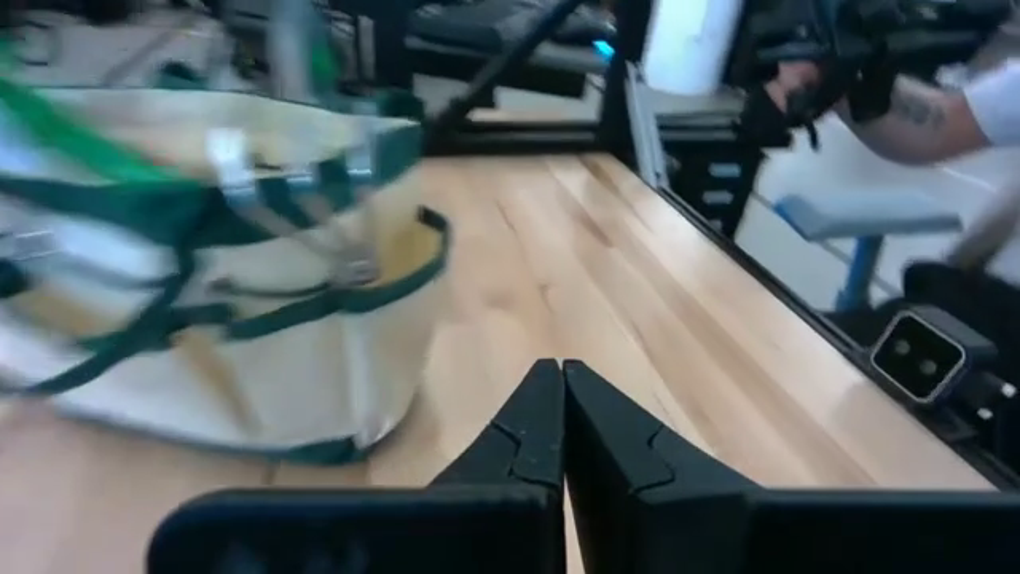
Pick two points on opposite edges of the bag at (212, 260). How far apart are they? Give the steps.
Physical size ≈ 16.7 cm
Endpoints: (189, 442), (234, 92)
Size in pixels = √((234 − 189)² + (442 − 92)²) = 353 px
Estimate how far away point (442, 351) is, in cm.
32.9
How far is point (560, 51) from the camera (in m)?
0.82
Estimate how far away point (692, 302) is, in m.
0.40
